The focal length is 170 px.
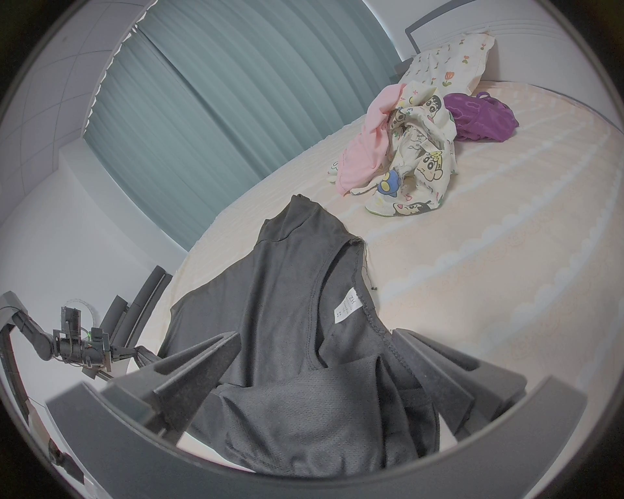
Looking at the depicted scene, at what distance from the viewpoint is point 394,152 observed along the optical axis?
0.772 ft

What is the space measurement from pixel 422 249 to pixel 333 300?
106 mm

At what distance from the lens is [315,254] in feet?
0.766

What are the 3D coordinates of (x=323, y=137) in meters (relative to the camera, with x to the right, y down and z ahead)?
(0.107, -0.973, 1.302)

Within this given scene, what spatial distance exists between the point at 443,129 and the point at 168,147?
85.46 inches

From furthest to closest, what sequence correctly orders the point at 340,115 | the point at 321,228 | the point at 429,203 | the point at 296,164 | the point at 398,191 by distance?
the point at 340,115 → the point at 296,164 → the point at 321,228 → the point at 398,191 → the point at 429,203

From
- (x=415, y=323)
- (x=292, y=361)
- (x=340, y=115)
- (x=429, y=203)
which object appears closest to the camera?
(x=415, y=323)

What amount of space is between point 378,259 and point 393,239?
31 millimetres

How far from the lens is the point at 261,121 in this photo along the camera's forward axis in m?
1.193

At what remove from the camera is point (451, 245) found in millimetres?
135

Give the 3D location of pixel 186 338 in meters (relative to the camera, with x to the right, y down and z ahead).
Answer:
(-0.273, 0.192, 0.287)

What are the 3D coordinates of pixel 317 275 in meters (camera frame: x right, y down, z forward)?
(0.007, 0.031, 0.204)

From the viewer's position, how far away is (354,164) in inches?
11.03

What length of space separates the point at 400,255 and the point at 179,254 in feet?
9.184

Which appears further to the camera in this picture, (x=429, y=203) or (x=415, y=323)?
(x=429, y=203)

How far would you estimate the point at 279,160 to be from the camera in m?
1.441

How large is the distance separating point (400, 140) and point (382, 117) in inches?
1.85

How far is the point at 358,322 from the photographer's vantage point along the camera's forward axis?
0.134 meters

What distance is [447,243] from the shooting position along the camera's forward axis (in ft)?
0.456

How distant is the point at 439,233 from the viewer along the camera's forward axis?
0.497 ft

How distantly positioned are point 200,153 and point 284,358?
1.925 m

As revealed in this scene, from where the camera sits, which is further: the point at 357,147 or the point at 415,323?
the point at 357,147

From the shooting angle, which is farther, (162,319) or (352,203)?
(162,319)
